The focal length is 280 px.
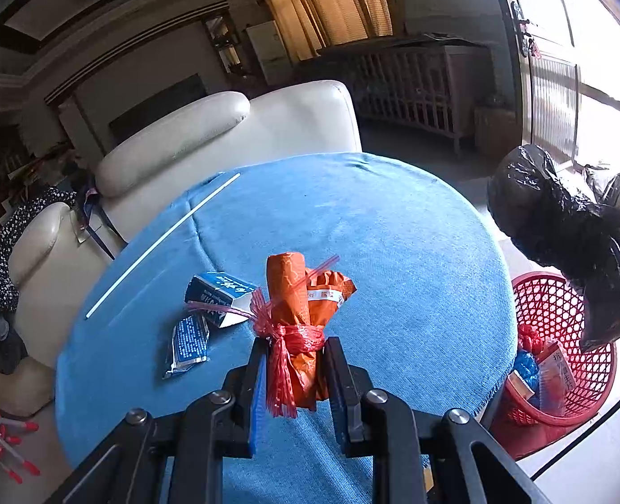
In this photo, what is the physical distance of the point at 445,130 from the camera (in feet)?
5.461

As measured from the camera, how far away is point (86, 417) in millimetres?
266

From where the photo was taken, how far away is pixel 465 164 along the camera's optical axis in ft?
5.419

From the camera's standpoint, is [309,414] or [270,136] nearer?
[309,414]

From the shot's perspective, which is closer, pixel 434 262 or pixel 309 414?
pixel 309 414

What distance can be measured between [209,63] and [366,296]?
492.0 cm

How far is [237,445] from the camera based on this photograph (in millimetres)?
60

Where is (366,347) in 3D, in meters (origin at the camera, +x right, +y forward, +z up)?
(0.062, 0.277, -0.101)

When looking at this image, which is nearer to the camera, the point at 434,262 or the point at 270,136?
the point at 434,262

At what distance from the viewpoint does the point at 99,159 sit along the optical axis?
3.354 metres

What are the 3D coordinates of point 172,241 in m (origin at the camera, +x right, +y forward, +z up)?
(-0.320, 0.585, 0.028)

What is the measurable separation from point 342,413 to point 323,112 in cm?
91.5

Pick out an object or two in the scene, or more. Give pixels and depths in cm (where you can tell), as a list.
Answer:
- white straw [157,243]: 60.7 cm
- red basket [562,317]
- blue carton [220,297]: 32.6 cm
- table [406,254]: 36.4 cm
- cream sofa [223,125]: 72.2 cm
- blue sachet [189,344]: 31.5 cm

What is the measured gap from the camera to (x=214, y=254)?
48.8cm

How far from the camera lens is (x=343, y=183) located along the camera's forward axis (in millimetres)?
561

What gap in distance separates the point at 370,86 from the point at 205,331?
242.4 cm

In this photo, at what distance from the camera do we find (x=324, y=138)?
2.851 ft

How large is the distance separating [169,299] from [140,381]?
15.8 cm
